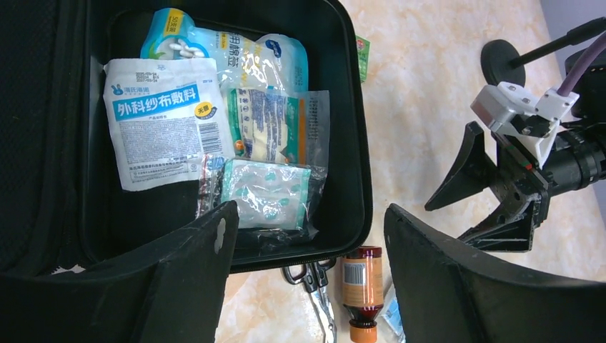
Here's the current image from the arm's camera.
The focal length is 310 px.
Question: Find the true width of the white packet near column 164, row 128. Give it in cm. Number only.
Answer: 9.6

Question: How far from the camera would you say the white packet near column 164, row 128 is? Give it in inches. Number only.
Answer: 10.7

